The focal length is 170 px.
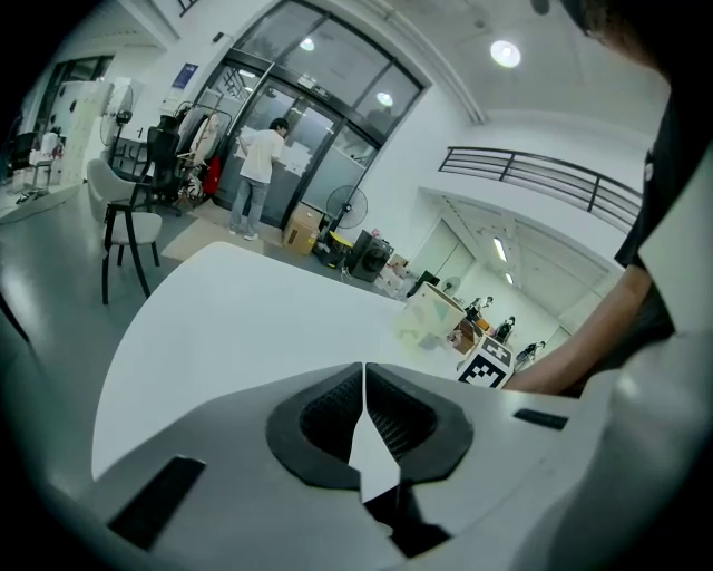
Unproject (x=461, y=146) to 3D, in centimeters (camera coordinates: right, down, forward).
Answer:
(225.4, -306.3, 281.0)

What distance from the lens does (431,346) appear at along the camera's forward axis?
19.97 inches

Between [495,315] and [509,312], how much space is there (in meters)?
0.524

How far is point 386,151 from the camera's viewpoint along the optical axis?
2.860 metres

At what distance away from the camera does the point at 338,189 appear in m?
3.086

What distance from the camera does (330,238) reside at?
2753 mm

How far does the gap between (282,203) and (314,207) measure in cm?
65.2

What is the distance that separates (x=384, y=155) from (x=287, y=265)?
354.0cm

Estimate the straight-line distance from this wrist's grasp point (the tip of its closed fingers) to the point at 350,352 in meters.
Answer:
0.267

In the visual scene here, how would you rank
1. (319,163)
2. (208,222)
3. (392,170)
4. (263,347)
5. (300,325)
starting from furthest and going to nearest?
(392,170) → (319,163) → (208,222) → (300,325) → (263,347)

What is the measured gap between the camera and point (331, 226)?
350.1cm

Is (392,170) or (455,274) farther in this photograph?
(455,274)

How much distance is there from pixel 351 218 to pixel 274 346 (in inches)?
133.67

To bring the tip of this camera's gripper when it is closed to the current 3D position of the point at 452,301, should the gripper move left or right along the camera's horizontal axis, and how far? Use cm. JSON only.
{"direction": "right", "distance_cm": 33.9}

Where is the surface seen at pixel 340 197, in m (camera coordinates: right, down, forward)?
(-0.430, -1.773, 3.263)

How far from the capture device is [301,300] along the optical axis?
1.372 feet

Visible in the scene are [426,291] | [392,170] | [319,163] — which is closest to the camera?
[426,291]

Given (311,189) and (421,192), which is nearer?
(311,189)

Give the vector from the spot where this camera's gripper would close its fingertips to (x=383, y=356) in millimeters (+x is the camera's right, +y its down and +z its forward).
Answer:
(50, 133, 295)

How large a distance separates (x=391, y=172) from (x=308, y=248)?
2.358 metres

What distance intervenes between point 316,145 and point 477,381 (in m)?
3.730

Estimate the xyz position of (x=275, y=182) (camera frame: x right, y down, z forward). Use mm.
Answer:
(-1584, -1875, 2656)

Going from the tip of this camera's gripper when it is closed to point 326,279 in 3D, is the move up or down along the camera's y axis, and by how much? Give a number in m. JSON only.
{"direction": "up", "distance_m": 0.068}

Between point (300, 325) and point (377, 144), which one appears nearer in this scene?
point (300, 325)

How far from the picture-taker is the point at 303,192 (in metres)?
2.943

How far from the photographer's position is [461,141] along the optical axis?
118.55 inches

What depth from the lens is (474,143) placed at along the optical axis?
8.975 feet
